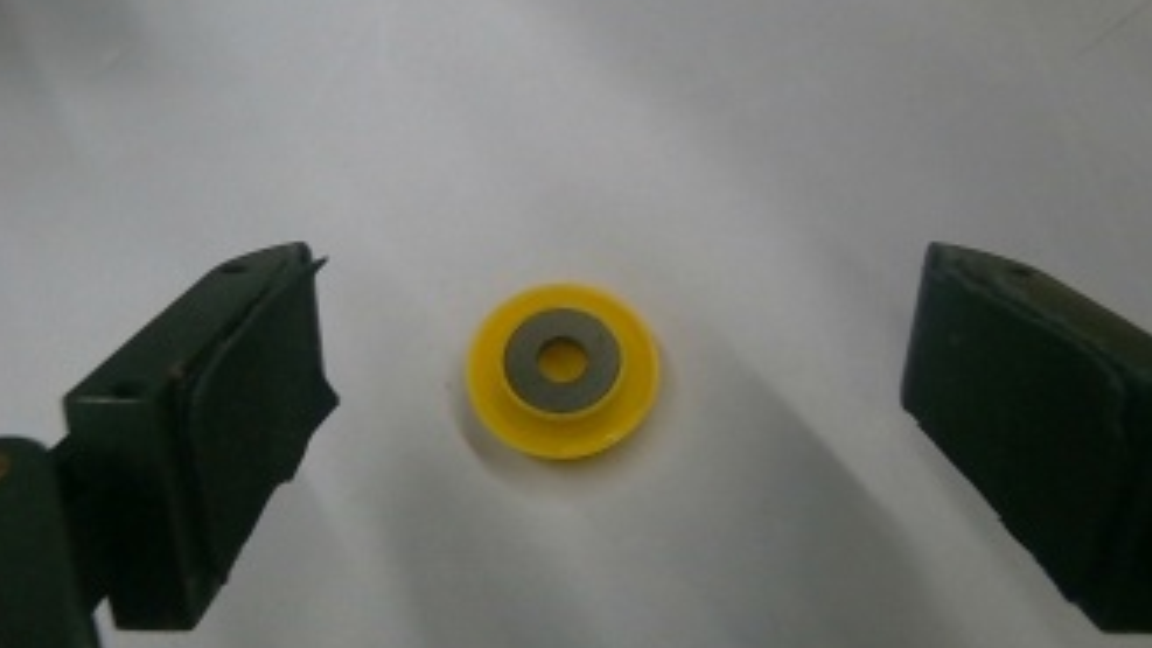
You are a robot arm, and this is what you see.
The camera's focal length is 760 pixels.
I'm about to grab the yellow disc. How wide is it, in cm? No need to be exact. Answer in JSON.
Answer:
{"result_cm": 3}
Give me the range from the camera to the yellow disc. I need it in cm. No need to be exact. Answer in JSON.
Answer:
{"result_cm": 11}
